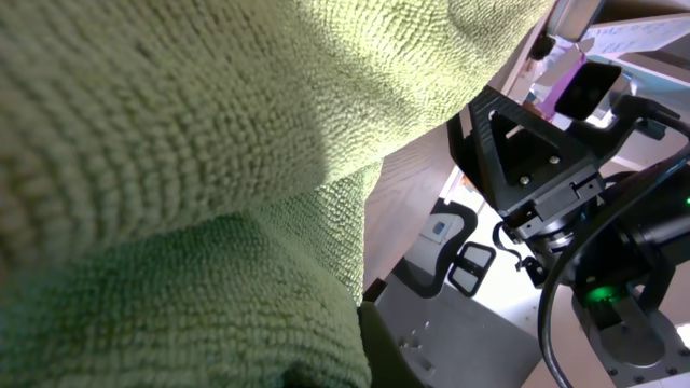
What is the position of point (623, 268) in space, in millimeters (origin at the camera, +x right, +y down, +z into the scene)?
(219, 59, 275)

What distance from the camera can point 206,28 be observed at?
0.068m

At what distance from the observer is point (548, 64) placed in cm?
111.3

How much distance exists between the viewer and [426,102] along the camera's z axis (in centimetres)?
13.5

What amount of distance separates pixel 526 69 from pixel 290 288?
1211 mm

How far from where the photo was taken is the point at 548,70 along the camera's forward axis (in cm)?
110.2

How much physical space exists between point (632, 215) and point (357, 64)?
10.42 inches

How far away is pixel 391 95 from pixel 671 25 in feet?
4.629

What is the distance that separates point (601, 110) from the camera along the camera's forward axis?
0.239 metres

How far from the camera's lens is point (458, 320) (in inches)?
111.13

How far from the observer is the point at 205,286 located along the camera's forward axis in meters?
0.066

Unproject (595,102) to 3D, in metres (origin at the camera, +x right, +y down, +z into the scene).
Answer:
(0.172, -0.064, 0.241)

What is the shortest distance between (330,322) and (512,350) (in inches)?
122.91

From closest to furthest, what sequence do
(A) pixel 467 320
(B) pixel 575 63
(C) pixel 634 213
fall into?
(C) pixel 634 213 < (B) pixel 575 63 < (A) pixel 467 320

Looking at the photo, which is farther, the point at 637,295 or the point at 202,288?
the point at 637,295

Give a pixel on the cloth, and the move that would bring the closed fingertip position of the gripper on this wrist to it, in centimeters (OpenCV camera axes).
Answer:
(184,184), offset (-2.6, -3.5, -3.7)

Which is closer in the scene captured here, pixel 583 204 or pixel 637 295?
pixel 583 204

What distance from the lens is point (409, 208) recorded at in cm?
49.2
